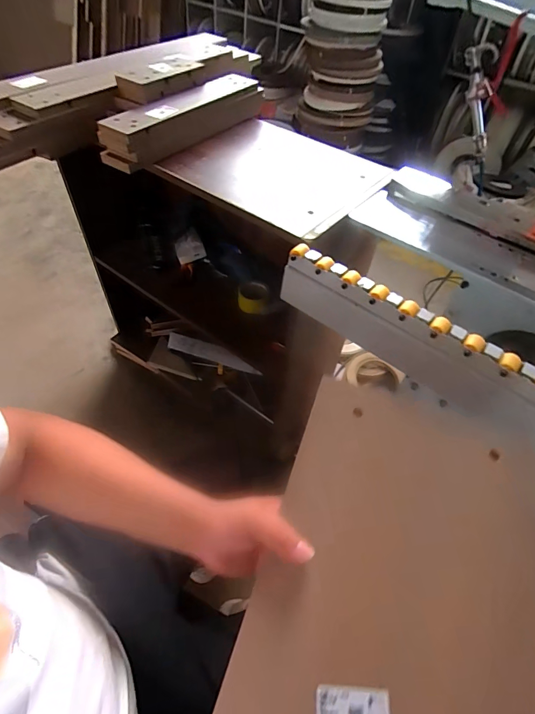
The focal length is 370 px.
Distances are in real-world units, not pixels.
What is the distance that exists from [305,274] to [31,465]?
0.46 metres

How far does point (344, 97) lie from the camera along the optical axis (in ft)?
7.57

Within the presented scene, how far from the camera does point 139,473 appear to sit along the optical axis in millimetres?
420

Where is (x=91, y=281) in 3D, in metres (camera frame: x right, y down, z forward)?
(-0.883, -0.377, 1.896)

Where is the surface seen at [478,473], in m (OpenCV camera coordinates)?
(0.296, 0.165, 0.518)

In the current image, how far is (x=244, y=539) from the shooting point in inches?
14.43

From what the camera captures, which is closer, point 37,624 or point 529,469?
point 37,624

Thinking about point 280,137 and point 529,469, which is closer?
point 529,469

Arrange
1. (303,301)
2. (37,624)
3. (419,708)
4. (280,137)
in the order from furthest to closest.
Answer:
(280,137) > (303,301) > (419,708) > (37,624)

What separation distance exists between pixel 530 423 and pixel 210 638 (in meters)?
0.52

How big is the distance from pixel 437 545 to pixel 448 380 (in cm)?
23.0

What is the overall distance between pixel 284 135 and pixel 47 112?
50.4cm

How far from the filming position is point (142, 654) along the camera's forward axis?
49.2cm

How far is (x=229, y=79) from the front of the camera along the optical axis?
919 mm

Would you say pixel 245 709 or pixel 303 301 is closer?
pixel 245 709

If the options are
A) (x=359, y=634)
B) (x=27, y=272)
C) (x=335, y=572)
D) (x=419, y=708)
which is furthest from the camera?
(x=27, y=272)

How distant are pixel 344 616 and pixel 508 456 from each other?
30.9cm

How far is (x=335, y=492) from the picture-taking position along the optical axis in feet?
1.87

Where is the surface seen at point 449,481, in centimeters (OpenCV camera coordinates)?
(26.1, 18.0, 53.3)

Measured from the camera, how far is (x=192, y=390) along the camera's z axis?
143.9cm

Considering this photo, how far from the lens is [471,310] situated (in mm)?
685

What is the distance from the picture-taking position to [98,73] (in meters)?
0.83

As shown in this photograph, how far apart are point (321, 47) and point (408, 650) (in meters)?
2.82
